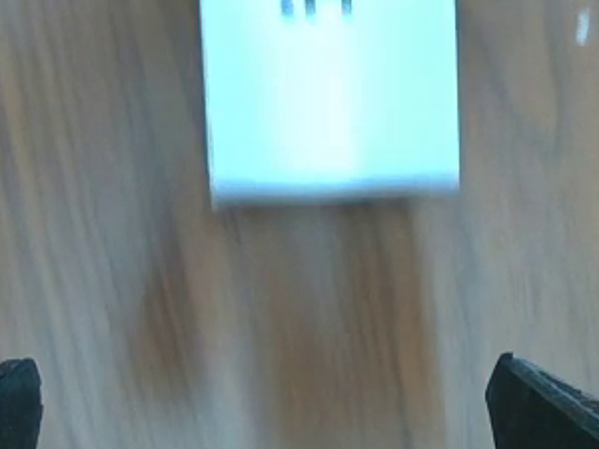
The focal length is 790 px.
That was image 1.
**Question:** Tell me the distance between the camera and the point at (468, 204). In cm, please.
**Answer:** 20.9 centimeters from the camera.

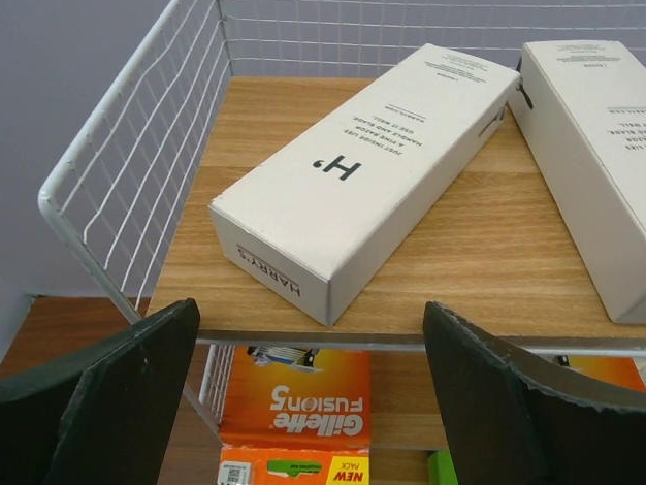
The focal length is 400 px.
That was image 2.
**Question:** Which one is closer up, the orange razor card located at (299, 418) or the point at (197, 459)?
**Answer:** That would be the orange razor card located at (299, 418).

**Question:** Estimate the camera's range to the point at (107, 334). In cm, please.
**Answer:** Roughly 60.8 centimeters from the viewpoint.

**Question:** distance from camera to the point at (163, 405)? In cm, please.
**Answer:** Approximately 11.9 centimeters.

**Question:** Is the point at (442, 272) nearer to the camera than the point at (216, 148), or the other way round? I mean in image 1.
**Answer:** It looks like the point at (216, 148) is nearer.

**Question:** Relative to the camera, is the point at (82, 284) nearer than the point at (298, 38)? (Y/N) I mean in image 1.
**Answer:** N

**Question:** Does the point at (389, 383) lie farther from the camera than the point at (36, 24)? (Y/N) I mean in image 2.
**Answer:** N

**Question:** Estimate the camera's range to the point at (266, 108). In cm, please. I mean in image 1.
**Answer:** The point at (266, 108) sits about 17.8 centimeters away.

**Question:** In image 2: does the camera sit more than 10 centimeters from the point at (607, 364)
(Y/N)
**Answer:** Y

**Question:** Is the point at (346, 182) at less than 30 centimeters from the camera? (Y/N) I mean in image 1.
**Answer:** Y

